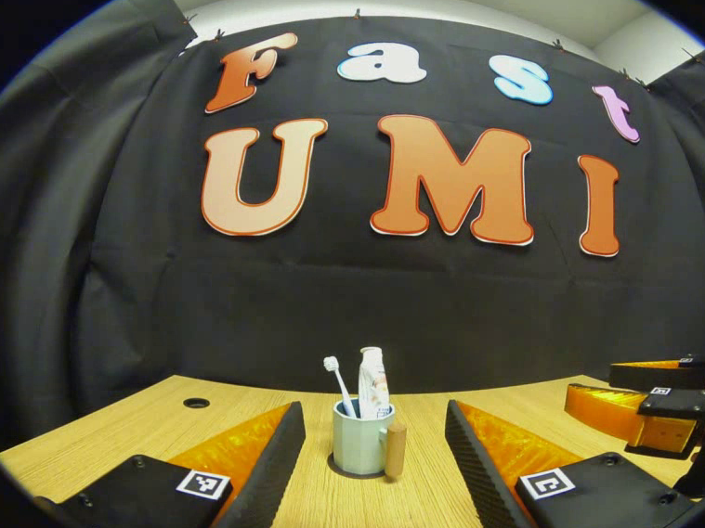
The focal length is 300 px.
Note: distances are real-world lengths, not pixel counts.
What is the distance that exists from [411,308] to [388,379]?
0.615ft

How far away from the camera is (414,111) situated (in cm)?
63.7

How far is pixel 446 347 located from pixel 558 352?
30.8 centimetres

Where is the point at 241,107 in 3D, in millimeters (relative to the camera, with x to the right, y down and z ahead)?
(-306, -483, 658)

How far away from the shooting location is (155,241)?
0.61 metres

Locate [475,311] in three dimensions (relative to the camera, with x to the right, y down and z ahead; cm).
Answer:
(26.8, 11.5, 60.2)

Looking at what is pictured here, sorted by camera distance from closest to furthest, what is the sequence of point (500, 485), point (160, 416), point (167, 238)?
point (500, 485) < point (160, 416) < point (167, 238)

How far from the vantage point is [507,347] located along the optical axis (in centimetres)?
59.4

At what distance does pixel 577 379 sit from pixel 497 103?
871 mm

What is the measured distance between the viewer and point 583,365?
22.16 inches

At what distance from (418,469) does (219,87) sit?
1.10 metres

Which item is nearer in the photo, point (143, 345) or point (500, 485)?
point (500, 485)

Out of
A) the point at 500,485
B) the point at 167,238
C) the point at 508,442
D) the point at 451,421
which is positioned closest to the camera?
the point at 500,485

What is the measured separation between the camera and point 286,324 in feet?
1.98

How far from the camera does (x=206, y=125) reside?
2.153 feet

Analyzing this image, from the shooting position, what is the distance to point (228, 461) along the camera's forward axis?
7.9 cm

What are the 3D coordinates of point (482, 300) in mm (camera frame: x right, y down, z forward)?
(285, 87, 603)

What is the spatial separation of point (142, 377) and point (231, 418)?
1.085ft

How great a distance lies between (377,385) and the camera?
329 mm

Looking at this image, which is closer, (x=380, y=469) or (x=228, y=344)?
(x=380, y=469)

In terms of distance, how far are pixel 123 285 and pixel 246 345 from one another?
0.35 m

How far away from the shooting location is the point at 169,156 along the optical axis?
639 mm

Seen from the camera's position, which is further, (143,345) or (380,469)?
(143,345)
